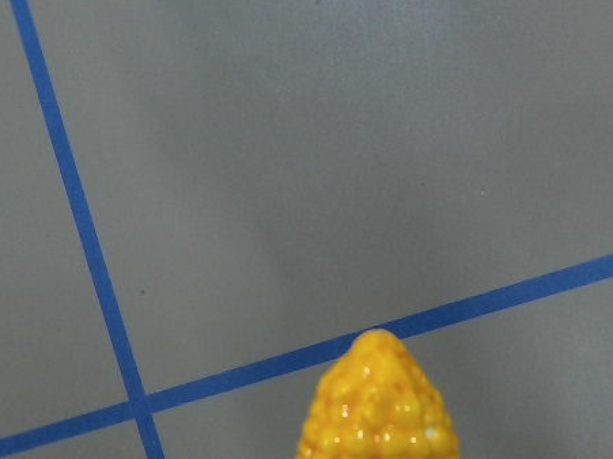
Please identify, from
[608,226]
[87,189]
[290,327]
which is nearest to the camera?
[608,226]

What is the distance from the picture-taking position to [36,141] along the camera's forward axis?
34.3cm

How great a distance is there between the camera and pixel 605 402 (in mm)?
288

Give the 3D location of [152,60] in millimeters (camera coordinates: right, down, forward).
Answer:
(-80, -88, 327)

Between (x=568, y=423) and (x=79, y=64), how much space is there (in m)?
0.30

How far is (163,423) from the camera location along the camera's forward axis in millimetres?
333

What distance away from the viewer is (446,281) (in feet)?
0.98

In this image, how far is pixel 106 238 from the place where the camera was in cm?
33.6

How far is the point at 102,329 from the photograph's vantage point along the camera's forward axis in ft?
1.11

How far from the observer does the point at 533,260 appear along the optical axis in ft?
0.96

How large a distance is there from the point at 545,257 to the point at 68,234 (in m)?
0.24

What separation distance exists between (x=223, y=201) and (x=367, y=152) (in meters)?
0.08

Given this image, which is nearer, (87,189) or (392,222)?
(392,222)

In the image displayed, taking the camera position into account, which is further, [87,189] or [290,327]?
[87,189]

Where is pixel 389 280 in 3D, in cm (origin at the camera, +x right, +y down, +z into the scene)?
(4.1, 2.5, 30.6)

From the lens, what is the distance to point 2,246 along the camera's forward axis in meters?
0.35

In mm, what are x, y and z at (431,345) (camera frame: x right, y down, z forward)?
(60, 56, 303)

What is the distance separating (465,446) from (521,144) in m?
0.15

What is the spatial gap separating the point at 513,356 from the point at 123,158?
0.724ft

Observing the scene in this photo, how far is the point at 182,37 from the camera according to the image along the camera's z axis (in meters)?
0.32

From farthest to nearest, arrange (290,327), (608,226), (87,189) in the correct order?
(87,189) → (290,327) → (608,226)

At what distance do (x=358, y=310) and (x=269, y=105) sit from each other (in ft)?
0.37

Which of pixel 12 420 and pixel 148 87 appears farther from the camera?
pixel 12 420
